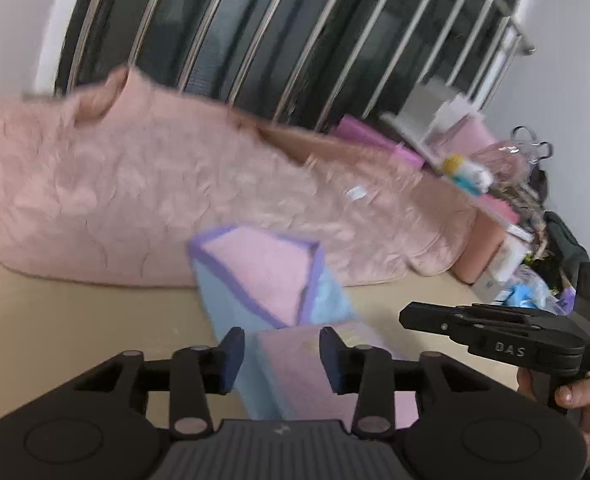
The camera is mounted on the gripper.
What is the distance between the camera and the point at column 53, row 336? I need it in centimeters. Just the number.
15.8
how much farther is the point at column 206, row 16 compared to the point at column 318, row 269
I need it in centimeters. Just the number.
21.3
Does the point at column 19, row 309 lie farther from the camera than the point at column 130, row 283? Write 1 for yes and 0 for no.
0
